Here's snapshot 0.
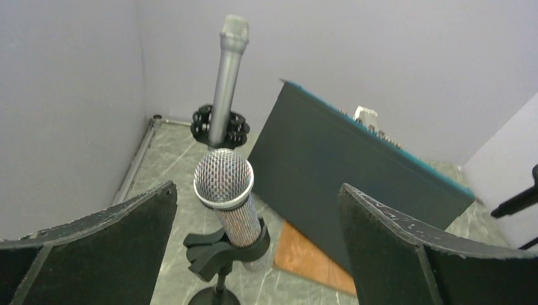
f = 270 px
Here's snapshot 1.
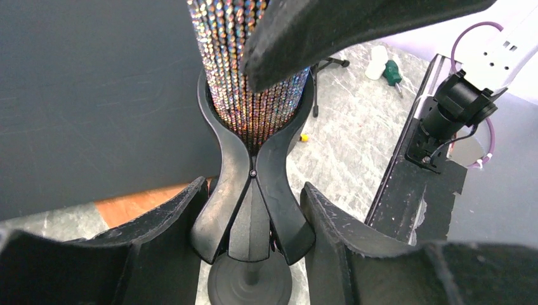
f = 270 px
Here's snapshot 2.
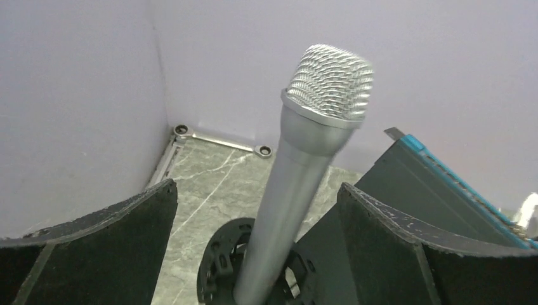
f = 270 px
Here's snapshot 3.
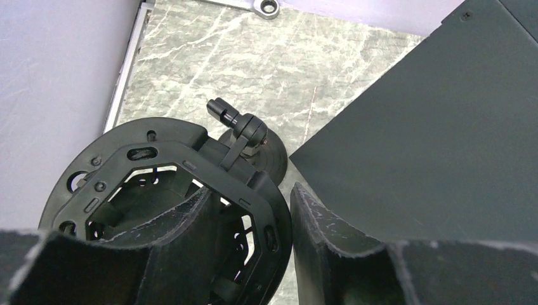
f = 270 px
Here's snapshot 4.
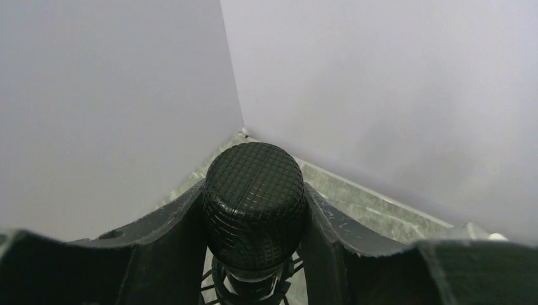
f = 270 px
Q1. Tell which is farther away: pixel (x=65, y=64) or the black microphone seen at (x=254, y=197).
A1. pixel (x=65, y=64)

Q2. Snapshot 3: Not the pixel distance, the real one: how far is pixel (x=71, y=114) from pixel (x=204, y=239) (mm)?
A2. 404 millimeters

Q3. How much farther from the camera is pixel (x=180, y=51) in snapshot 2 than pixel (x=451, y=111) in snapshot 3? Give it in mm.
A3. 309 millimeters

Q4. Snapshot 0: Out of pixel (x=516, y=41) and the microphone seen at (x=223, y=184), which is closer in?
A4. the microphone seen at (x=223, y=184)

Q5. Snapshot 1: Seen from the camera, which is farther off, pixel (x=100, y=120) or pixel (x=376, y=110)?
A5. pixel (x=376, y=110)

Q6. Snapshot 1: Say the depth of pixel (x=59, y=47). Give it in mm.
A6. 271 millimeters

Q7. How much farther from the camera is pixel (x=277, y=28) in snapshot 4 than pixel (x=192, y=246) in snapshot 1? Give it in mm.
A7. 405 millimeters

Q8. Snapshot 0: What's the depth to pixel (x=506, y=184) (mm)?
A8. 895 millimeters

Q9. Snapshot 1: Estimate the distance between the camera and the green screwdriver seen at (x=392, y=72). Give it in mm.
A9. 618 millimeters

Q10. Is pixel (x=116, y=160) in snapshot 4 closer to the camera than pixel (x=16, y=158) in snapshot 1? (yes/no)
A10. no

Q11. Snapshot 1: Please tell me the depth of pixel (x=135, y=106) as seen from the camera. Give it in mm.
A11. 327 millimeters

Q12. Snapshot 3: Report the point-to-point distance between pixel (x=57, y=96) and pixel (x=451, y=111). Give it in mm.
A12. 427 millimeters

